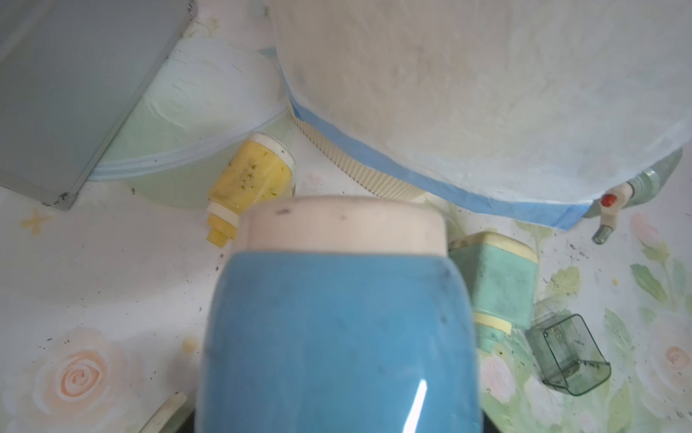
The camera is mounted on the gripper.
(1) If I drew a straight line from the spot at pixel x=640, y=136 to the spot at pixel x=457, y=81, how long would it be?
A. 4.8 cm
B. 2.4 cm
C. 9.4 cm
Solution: C
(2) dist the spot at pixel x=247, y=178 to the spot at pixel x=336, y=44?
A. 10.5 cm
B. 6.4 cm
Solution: A
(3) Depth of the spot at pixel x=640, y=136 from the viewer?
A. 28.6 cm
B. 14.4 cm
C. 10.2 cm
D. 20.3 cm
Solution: B
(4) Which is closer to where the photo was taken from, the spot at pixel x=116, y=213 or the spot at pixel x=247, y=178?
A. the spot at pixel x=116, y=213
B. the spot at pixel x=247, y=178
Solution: B
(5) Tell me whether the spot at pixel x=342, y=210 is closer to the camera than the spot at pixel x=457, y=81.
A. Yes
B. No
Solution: A
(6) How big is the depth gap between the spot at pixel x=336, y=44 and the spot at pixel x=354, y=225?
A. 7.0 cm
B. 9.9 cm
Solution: B
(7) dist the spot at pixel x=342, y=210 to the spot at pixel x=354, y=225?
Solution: 0.4 cm
